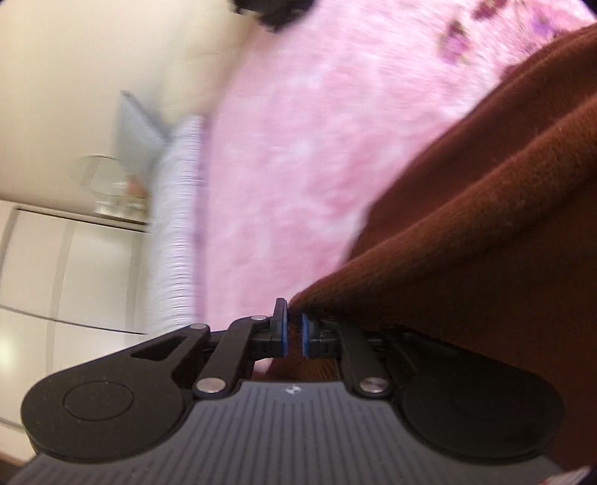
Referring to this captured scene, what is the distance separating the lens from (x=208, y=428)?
51 mm

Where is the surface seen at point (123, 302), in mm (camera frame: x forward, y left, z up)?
(1673, 1190, -363)

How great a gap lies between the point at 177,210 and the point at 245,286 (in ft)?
1.530

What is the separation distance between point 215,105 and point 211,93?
54mm

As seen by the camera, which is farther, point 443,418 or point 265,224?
point 265,224

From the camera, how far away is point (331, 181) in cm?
29.7

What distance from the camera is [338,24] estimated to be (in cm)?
31.0

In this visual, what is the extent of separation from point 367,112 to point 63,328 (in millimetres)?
2100

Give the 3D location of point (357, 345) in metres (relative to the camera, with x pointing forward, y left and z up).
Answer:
(0.085, -0.018, -0.030)

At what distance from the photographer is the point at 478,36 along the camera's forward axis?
13.8 centimetres

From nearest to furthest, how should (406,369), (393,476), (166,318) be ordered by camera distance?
(393,476)
(406,369)
(166,318)

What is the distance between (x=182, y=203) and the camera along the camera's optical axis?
814 millimetres

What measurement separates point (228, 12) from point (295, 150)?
0.685 metres

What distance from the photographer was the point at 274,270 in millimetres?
382

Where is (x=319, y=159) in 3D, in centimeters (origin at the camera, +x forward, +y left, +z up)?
(32.0, -2.5, 10.3)

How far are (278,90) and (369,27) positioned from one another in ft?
0.816

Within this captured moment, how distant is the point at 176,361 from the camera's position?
73 millimetres

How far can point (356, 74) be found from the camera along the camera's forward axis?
271mm

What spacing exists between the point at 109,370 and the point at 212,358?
0.104ft

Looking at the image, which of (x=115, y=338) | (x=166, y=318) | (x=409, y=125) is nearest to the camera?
(x=409, y=125)

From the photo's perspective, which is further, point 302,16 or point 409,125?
point 302,16

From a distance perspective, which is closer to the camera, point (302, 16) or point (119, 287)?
point (302, 16)

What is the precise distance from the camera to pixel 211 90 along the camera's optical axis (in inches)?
34.47
